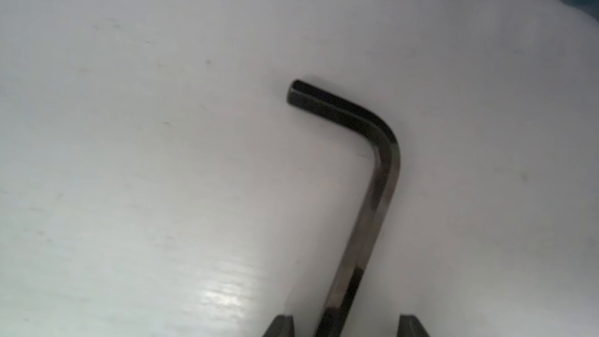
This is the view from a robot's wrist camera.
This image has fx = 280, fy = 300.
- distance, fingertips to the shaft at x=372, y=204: 4 cm.
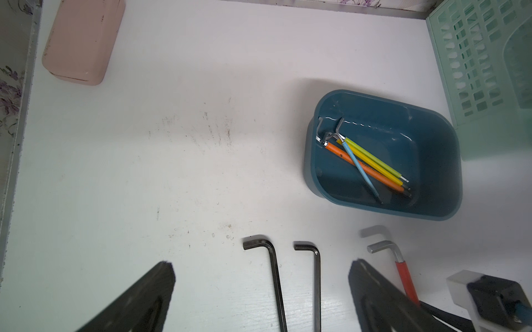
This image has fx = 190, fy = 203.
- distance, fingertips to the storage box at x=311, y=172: 18 cm.
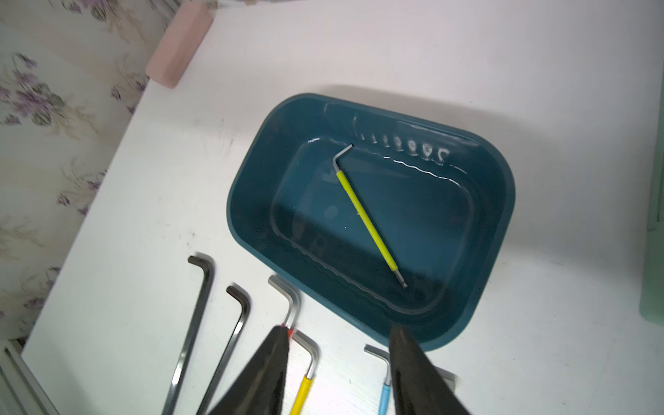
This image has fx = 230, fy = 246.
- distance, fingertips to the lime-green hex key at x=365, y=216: 16 cm.
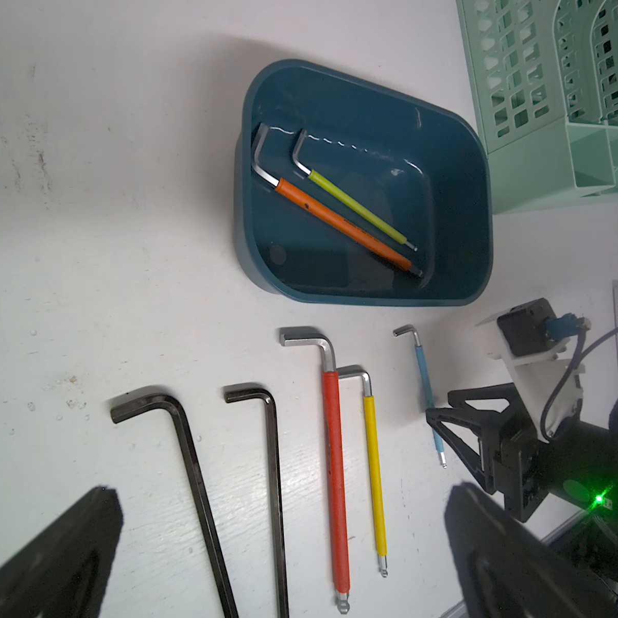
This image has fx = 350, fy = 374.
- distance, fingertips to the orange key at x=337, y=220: 26 cm.
